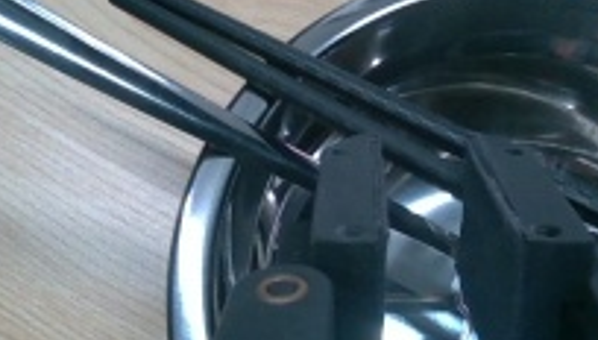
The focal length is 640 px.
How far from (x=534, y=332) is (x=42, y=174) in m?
0.146

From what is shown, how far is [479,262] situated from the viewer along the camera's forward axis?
84mm

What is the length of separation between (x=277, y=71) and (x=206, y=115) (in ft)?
0.069

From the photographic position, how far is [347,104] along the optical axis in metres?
0.099

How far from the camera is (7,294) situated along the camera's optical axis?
0.165 m

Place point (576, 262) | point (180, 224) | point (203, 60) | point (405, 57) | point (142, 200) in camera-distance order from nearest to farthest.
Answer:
1. point (576, 262)
2. point (180, 224)
3. point (405, 57)
4. point (142, 200)
5. point (203, 60)

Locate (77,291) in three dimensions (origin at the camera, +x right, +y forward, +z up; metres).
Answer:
(-0.054, 0.164, -0.030)

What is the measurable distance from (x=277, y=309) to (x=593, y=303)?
34 millimetres

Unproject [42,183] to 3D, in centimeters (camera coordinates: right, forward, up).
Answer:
(-6.8, 18.0, -0.3)

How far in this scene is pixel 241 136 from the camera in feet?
0.349

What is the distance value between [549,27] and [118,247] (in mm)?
119

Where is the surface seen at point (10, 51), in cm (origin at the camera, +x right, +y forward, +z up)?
(-8.8, 20.4, 3.7)

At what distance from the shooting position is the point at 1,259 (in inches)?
6.69

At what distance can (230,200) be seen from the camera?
118 millimetres

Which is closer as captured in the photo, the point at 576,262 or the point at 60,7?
the point at 576,262

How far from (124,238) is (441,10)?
9.8cm

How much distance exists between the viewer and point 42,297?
16.4 cm

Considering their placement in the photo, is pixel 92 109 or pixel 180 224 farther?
pixel 92 109

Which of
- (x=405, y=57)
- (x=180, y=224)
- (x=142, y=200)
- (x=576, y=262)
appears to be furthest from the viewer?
(x=142, y=200)

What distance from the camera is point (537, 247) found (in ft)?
0.226

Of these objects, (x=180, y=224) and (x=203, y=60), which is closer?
(x=180, y=224)

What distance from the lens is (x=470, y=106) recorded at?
15.2cm

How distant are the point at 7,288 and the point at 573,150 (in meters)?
0.145
